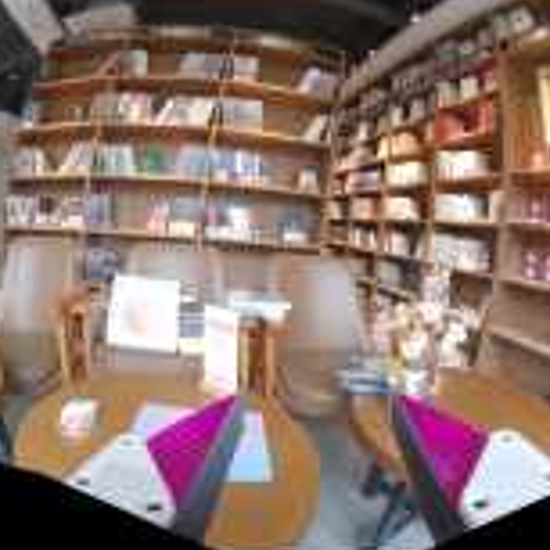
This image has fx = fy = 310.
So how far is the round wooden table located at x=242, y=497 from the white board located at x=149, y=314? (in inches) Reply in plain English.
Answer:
The distance of the round wooden table located at x=242, y=497 from the white board located at x=149, y=314 is about 35.6 inches.
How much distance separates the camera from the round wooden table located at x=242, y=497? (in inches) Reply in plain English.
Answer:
The round wooden table located at x=242, y=497 sits 15.0 inches from the camera.
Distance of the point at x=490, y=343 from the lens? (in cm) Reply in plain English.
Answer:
The depth of the point at x=490, y=343 is 173.6 centimeters.
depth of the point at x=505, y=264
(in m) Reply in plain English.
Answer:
Looking through the camera, the point at x=505, y=264 is about 1.690 meters away.
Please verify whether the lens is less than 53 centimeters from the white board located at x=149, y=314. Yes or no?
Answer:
No.
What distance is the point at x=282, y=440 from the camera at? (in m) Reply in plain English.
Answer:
Measured from the camera, the point at x=282, y=440 is 0.543 meters away.
